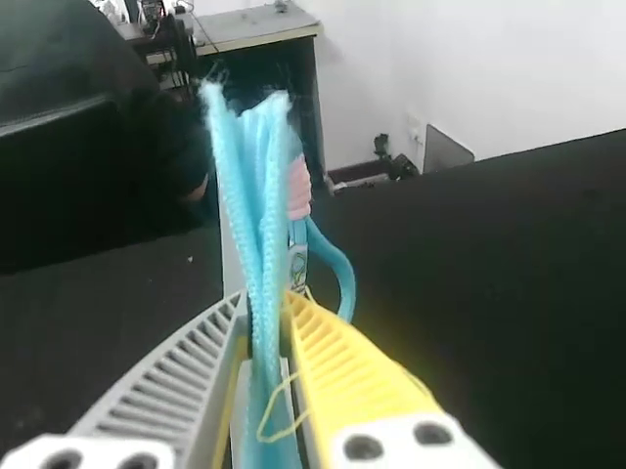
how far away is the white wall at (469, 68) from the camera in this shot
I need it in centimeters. 124.9 cm
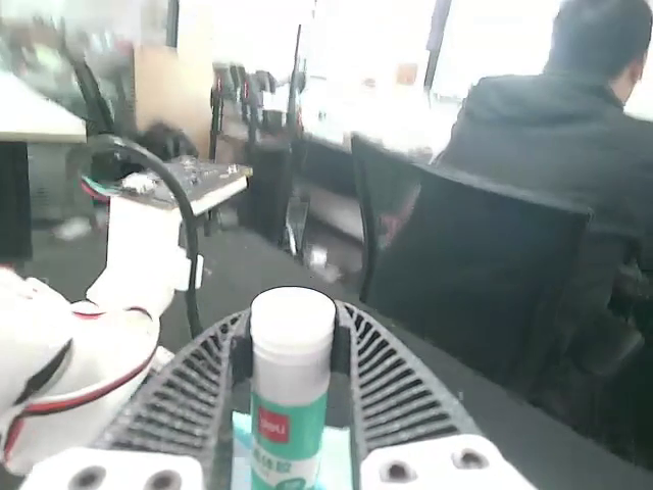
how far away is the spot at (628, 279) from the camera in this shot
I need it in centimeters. 95.8 cm
